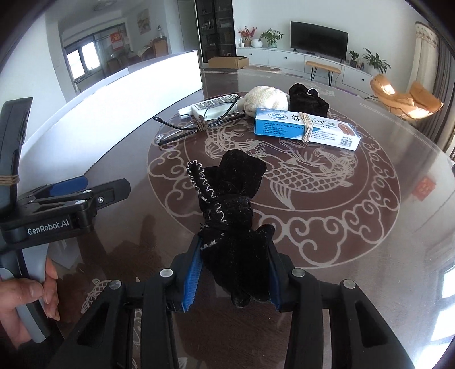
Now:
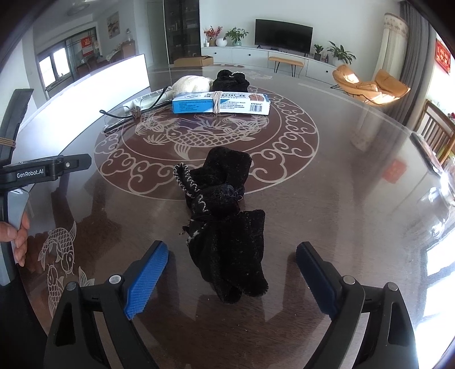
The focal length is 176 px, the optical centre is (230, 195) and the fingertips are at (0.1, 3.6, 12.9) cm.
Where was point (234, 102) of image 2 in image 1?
[327, 132]
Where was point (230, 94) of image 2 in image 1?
[319, 120]
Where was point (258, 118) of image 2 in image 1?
[346, 154]
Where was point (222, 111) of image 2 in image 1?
[312, 140]
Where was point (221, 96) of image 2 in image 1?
[312, 123]
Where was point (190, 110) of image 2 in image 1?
[276, 134]
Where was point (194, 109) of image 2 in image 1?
[280, 133]
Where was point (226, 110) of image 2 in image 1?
[316, 140]
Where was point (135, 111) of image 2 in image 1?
[199, 122]
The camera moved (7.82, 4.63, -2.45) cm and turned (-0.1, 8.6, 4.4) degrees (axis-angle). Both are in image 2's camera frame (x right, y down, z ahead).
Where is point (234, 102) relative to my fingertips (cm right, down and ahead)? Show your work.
Same point in image 1: (327, 132)
Lens distortion: too large to triangulate
Depth by eye ≈ 22.1 cm
Right of the camera ≈ 0.6 cm
Down from the camera ≈ -13.1 cm
From the fingertips = (right, down, depth) − fingertips = (0.6, -13.1, 22.1) − (0.1, 3.6, 12.9) = (0.5, -16.7, 9.2) cm
Would closing now pinch that exact spot? no
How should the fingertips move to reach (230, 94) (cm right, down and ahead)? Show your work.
Same point in image 1: (319, 120)
Lens distortion: too large to triangulate
Depth by eye ≈ 23.4 cm
Right of the camera ≈ 0.0 cm
Down from the camera ≈ -15.2 cm
From the fingertips = (right, down, depth) − fingertips = (0.0, -15.2, 23.4) − (0.1, 3.6, 12.9) = (-0.1, -18.8, 10.5) cm
Would closing now pinch that exact spot? no
